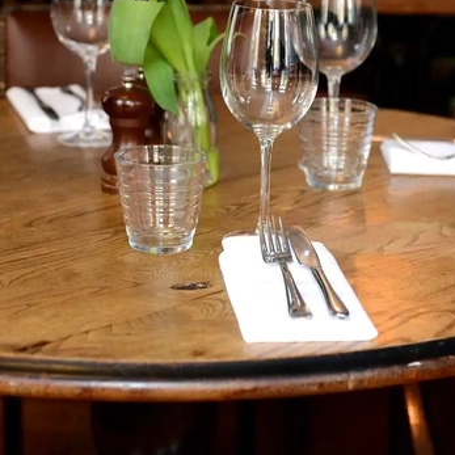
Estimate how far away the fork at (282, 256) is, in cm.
104.8
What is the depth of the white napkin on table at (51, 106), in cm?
160.8
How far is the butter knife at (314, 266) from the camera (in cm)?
102.4
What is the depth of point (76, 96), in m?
1.728
